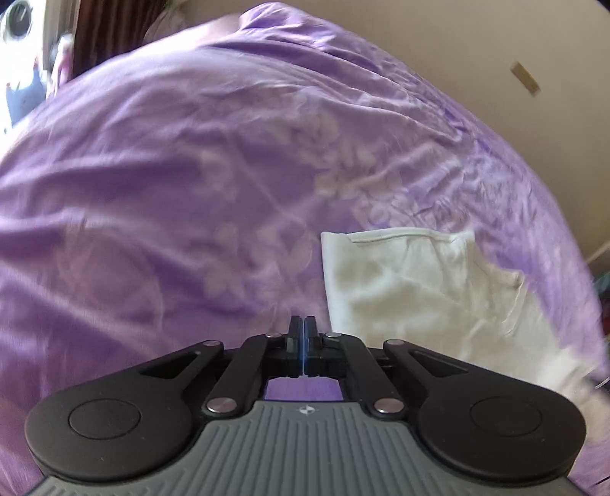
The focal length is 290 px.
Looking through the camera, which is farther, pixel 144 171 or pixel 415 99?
pixel 415 99

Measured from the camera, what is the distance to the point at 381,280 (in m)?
0.237

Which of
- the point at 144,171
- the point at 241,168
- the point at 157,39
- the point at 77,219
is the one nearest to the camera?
the point at 77,219

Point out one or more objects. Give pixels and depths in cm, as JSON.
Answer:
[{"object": "purple sheet", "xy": [172, 160], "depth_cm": 17.6}, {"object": "garment", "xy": [419, 290], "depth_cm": 25.3}]

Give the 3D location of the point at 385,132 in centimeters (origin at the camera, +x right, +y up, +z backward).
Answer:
(11.3, 17.2, -36.1)

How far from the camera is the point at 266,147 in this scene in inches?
9.17

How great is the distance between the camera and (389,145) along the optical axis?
35.4 centimetres

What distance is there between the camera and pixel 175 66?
207mm

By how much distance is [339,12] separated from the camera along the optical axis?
1113 millimetres

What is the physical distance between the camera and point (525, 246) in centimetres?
46.3

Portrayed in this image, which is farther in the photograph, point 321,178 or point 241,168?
point 321,178

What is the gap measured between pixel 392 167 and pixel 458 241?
0.407ft

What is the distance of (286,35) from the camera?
424 mm

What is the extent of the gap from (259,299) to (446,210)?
0.293m

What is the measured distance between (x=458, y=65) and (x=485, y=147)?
3.084ft

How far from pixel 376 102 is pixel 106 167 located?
40.9 centimetres

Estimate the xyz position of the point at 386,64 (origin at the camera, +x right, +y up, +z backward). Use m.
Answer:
(0.231, 0.544, -0.656)

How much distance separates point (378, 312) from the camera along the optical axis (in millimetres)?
218
